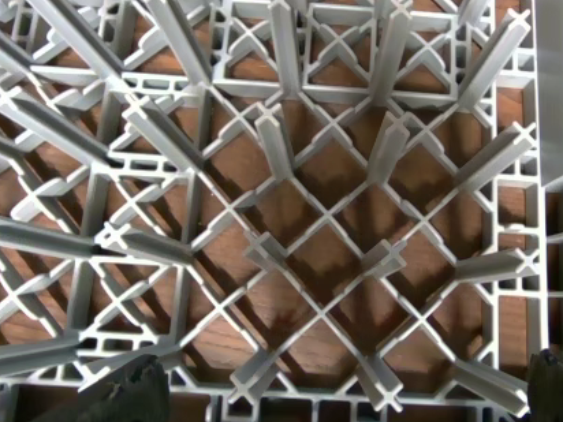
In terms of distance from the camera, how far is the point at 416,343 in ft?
0.80

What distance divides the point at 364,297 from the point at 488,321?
0.07 meters

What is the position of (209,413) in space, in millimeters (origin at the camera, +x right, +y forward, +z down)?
(-38, 243, 109)

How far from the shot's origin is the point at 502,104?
0.26 meters

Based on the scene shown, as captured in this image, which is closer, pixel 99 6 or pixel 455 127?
pixel 455 127

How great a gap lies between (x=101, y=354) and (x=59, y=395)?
38mm

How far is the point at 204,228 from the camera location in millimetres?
269

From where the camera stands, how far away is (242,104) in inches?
11.00

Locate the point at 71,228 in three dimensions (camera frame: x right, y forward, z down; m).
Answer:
(-0.117, 0.268, 0.010)

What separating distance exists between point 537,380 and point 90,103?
282 millimetres

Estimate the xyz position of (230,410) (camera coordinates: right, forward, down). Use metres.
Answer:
(-0.027, 0.246, 0.109)

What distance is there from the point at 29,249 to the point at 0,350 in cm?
4.3

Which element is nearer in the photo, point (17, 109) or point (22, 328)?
point (17, 109)

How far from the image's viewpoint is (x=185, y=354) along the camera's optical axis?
255mm

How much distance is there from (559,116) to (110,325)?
0.899ft

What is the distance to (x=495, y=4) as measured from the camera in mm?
275

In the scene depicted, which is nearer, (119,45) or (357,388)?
(357,388)

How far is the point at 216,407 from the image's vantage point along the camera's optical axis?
244 millimetres

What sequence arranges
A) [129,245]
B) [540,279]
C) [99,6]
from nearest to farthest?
[129,245] → [540,279] → [99,6]

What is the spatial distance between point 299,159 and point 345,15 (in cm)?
9.8

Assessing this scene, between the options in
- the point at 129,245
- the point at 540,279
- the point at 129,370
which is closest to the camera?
the point at 129,370

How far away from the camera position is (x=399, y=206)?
0.830 ft

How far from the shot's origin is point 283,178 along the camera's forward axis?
259 millimetres
